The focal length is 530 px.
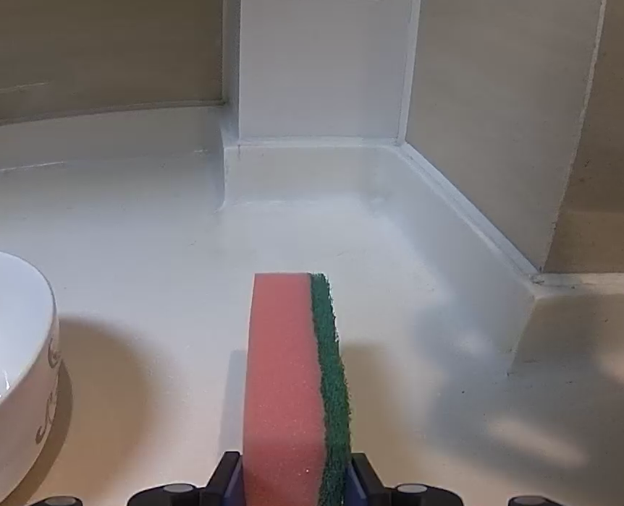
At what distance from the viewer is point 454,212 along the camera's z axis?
14.39 inches

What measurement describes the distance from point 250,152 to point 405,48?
164 millimetres

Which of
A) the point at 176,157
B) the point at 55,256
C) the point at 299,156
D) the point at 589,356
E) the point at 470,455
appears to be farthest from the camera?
the point at 176,157

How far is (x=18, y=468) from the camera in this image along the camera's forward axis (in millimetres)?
179

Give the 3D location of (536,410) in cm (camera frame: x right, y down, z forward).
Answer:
(12.6, 8.4, 27.4)

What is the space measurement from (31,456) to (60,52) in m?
0.47

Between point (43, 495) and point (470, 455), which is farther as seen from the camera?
point (470, 455)

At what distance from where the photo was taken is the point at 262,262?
0.39 metres

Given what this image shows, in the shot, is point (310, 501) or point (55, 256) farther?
point (55, 256)

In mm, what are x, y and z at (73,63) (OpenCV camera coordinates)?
(-253, -214, 520)

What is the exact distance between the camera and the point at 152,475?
222mm

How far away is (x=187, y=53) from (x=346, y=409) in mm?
502

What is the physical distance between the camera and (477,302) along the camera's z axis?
33.4cm

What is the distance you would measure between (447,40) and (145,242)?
281mm

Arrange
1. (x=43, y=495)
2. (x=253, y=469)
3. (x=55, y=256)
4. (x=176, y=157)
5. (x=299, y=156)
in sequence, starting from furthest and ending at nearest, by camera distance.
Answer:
(x=176, y=157), (x=299, y=156), (x=55, y=256), (x=43, y=495), (x=253, y=469)

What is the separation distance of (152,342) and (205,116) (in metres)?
0.34

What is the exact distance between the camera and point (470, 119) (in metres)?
0.36

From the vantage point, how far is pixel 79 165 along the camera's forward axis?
54.5cm

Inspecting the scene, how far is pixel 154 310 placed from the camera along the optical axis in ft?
1.09

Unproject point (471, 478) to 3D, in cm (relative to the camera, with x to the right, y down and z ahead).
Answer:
(7.7, 10.5, 23.2)

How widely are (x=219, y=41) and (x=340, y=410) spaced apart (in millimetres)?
501

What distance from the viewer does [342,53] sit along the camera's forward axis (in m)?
0.44

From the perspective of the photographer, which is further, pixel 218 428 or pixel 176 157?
pixel 176 157
